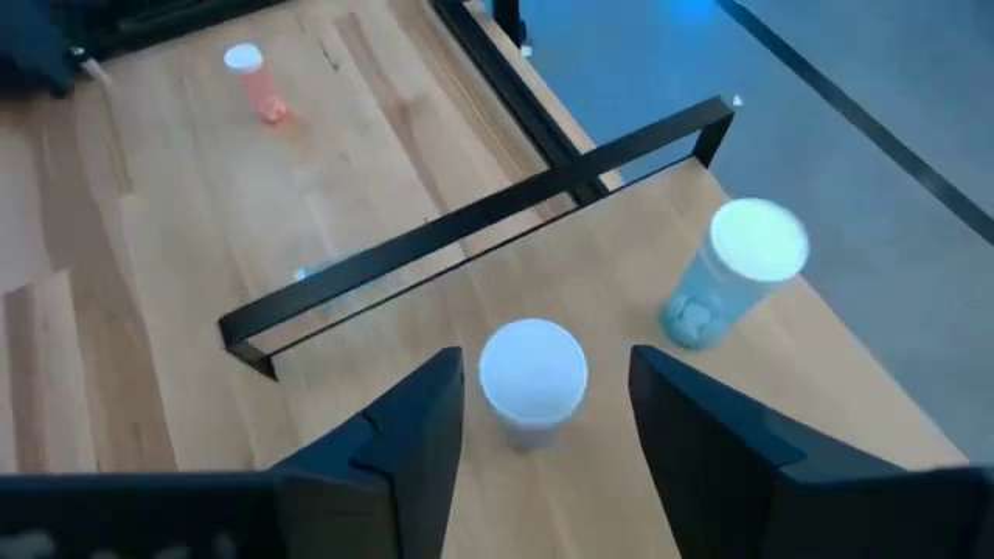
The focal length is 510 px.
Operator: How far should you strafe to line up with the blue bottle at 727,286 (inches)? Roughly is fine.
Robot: That's 2 inches right.
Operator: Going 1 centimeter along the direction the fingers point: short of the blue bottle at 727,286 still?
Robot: Yes
